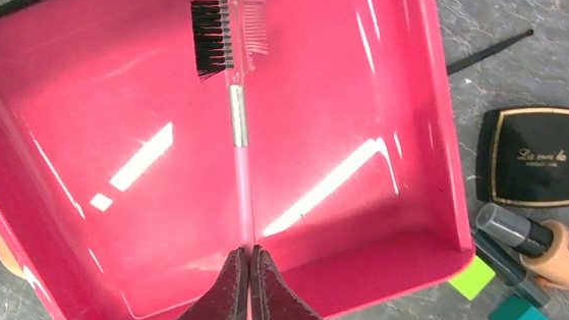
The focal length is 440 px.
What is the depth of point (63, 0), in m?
0.159
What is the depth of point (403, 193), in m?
0.201
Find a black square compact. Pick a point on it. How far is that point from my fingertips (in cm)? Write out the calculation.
Where the fingertips would meet: at (250, 259), depth: about 15.0 cm
Black square compact: at (535, 156), depth: about 28.5 cm
Forward = object depth - fingertip depth = 28.5 - 15.0 = 13.5 cm
Right of the fingertips: about 18.4 cm
Down from the fingertips: about -5.1 cm
Total distance = sqrt(forward^2 + right^2 + down^2) = sqrt(13.5^2 + 18.4^2 + (-5.1)^2) = 23.4 cm
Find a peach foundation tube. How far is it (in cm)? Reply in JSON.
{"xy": [567, 254], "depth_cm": 27.7}
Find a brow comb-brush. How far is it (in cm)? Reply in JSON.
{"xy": [236, 86], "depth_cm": 13.3}
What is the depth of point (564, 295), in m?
0.316
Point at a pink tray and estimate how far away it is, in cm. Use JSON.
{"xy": [60, 137], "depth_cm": 17.9}
